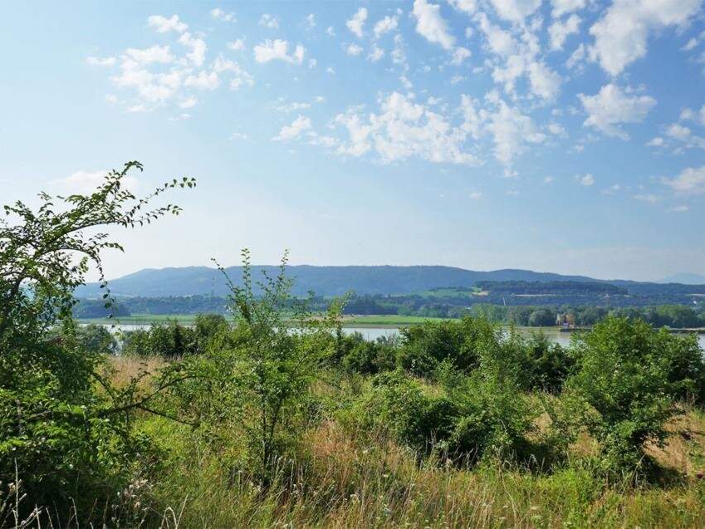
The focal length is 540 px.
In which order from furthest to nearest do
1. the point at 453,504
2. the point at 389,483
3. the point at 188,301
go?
1. the point at 188,301
2. the point at 389,483
3. the point at 453,504

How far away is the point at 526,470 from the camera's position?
656 centimetres

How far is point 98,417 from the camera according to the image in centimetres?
308

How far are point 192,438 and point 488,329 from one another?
32.3 ft

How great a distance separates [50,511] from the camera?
2.82 m

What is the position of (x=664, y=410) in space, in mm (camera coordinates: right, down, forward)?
(4073, 1908, 7096)

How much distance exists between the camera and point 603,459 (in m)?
6.22

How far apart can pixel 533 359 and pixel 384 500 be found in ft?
35.5

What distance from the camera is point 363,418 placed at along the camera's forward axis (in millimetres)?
7125

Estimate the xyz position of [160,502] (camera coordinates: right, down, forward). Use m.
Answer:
(-1.18, 1.47, 3.35)

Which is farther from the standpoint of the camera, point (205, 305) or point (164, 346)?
point (205, 305)

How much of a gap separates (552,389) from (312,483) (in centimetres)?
1010

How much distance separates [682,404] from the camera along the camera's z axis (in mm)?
11653

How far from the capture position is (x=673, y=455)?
788 cm

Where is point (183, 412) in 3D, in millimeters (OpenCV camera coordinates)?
(-1913, 1679, 6170)

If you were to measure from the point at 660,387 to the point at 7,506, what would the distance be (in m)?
7.63

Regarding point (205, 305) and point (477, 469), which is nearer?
point (477, 469)

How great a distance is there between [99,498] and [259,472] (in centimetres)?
185

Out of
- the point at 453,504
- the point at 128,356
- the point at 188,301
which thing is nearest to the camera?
the point at 453,504

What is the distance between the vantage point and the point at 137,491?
3104 mm

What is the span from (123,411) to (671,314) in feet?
110

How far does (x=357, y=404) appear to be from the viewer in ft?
24.4

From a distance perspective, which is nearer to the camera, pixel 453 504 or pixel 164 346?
pixel 453 504
